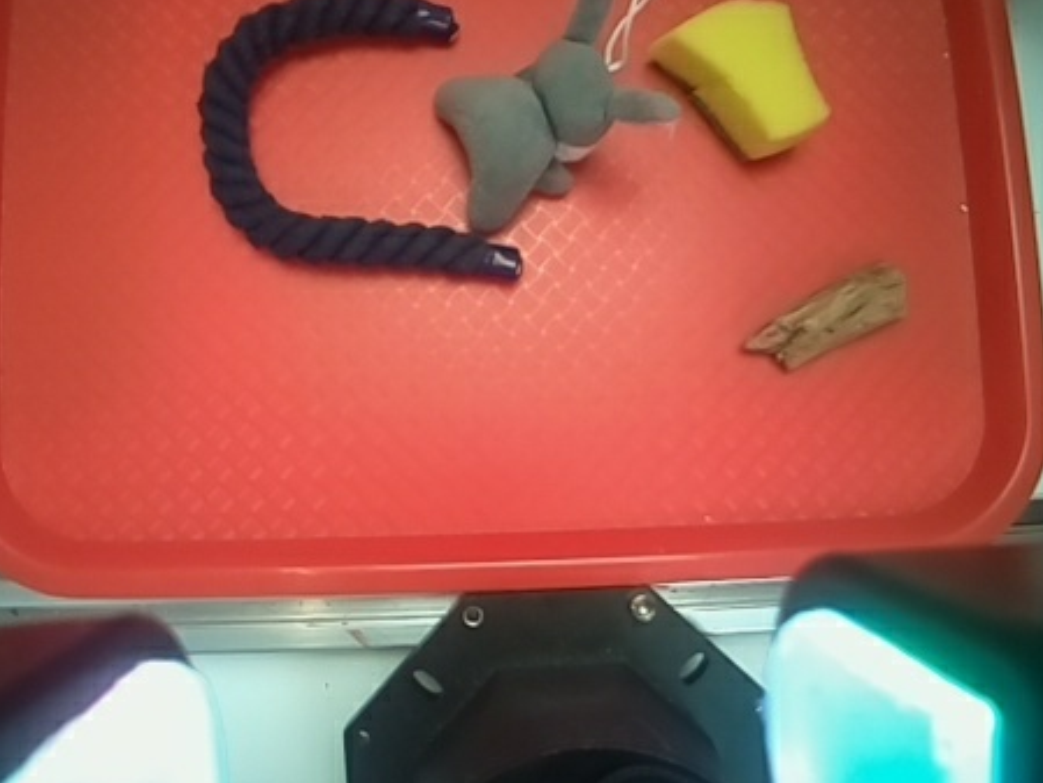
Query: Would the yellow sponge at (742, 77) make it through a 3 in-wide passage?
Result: Yes
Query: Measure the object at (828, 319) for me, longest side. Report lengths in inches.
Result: The length of the object at (828, 319) is about 2.4 in.
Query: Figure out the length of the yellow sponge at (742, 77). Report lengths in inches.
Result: A ruler laid along the yellow sponge at (742, 77) would read about 2.3 in.
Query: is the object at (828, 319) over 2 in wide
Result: No
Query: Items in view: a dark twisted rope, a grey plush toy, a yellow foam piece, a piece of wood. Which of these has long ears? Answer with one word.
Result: Toy
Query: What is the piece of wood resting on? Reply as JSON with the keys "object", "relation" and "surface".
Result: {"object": "piece of wood", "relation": "on", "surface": "red tray"}
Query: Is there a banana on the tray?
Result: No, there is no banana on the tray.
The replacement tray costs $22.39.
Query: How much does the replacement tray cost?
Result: The replacement tray costs $22.39.
